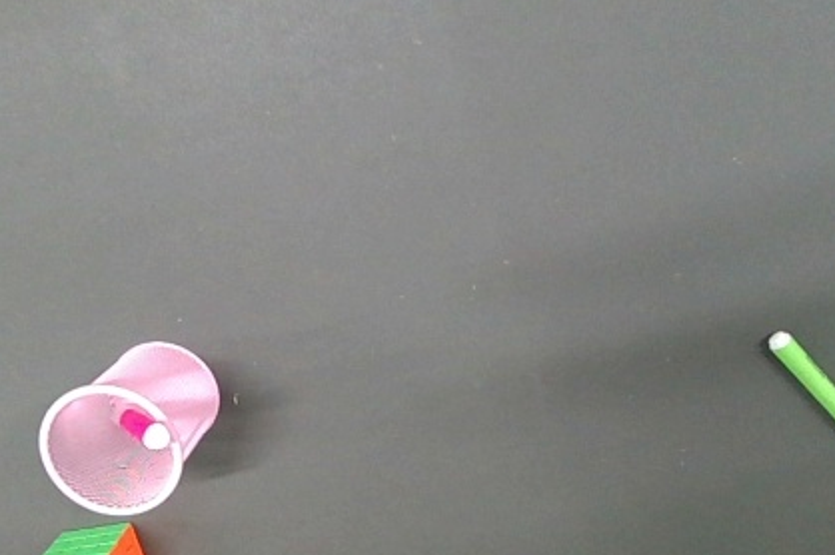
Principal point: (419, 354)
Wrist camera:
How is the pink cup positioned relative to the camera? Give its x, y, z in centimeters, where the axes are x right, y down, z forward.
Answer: (-15.9, 2.6, 52.8)
